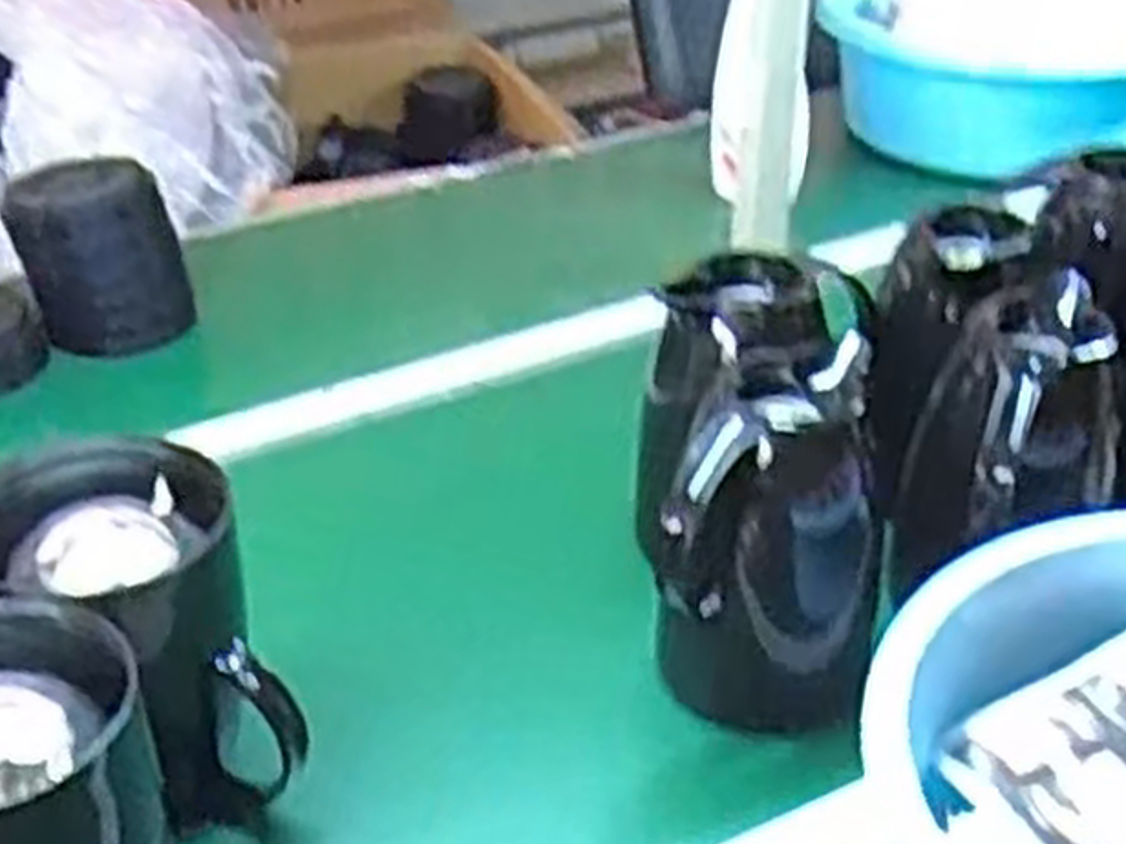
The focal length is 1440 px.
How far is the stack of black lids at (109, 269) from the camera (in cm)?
118.3
